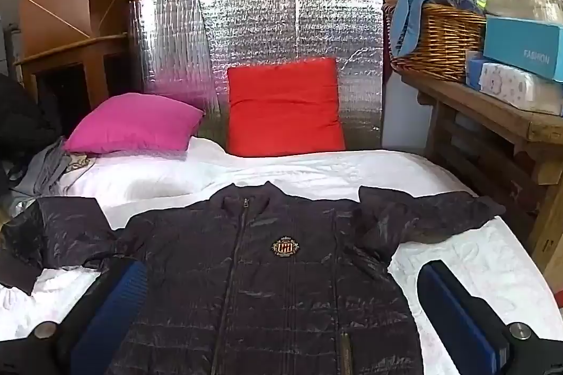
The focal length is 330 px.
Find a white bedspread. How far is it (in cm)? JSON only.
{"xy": [486, 258], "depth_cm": 50.6}
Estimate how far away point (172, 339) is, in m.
0.393
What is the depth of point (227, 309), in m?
0.448
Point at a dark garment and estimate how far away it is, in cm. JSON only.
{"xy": [269, 356], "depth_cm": 36.8}
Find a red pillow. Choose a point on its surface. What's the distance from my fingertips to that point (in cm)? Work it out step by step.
Where the fingertips would meet: at (280, 251), depth ≈ 12.9 cm
Red pillow: at (283, 109), depth ≈ 112.1 cm
Forward = object depth - fingertip depth = 112.1 - 12.9 = 99.2 cm
Right of the fingertips ≈ 2.1 cm
Down from the fingertips ≈ -21.5 cm
Straight-line distance = √(forward² + right² + down²) = √(99.2² + 2.1² + (-21.5)²) = 101.5 cm
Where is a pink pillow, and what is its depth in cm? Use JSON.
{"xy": [130, 122], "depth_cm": 86.2}
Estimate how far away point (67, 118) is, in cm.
97.9
